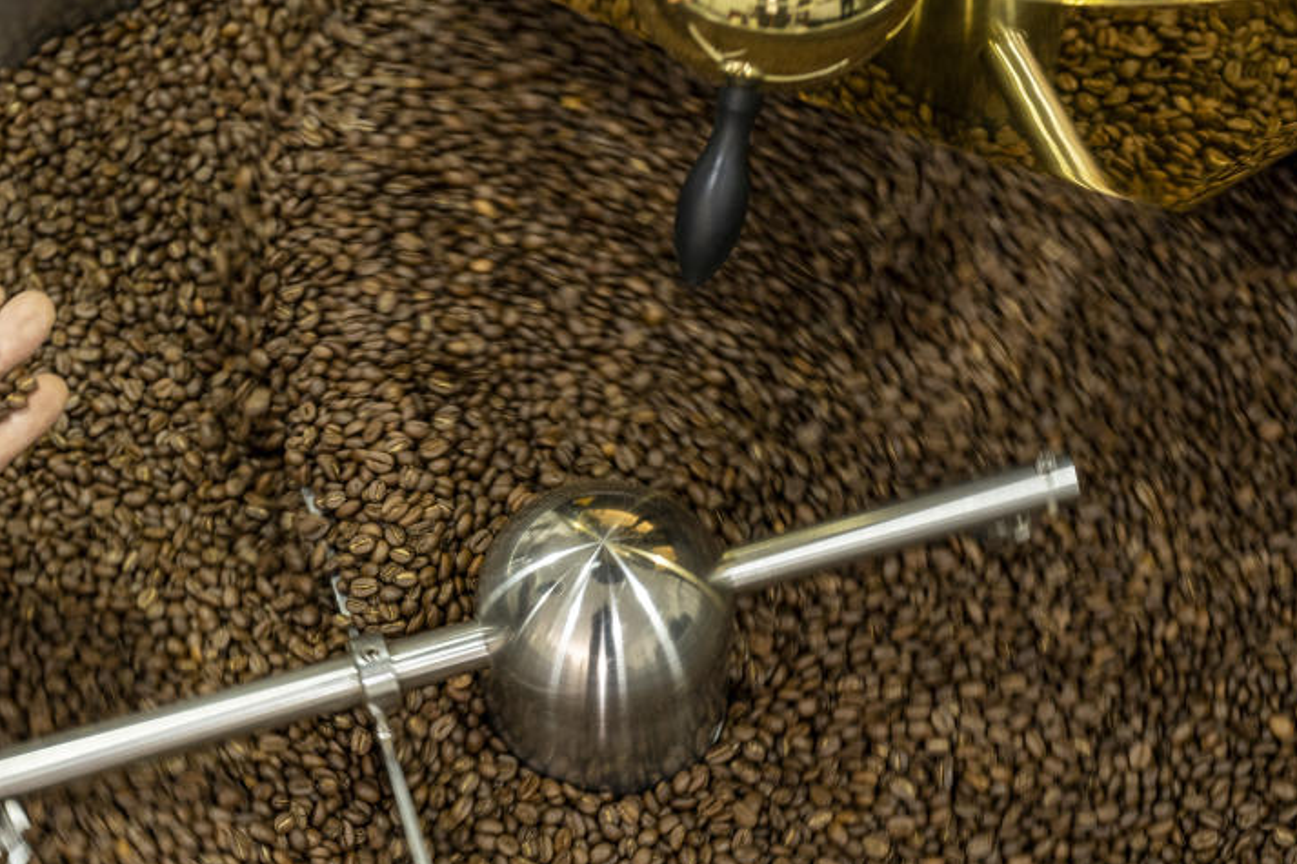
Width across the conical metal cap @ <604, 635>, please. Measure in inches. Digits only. 3.4
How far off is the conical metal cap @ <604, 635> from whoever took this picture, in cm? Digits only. 94.4
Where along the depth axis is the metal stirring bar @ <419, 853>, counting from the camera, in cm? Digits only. 94.0
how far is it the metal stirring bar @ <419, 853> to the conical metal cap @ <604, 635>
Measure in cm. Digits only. 10.2
